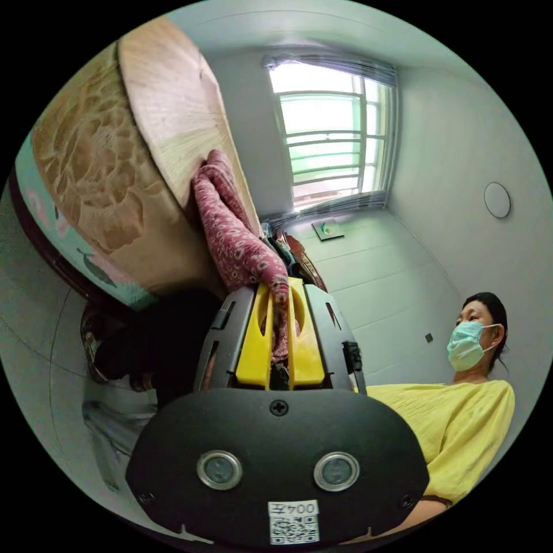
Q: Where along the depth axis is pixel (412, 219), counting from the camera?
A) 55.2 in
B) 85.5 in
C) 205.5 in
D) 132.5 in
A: B
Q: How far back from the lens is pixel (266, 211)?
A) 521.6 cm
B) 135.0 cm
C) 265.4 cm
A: C
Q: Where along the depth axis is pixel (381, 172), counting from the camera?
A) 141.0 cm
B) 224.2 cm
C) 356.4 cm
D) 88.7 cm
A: B
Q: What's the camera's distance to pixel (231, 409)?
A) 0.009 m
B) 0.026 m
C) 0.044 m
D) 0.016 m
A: C
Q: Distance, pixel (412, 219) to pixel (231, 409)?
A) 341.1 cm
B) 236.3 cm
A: A
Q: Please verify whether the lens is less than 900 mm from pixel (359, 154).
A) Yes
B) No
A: B
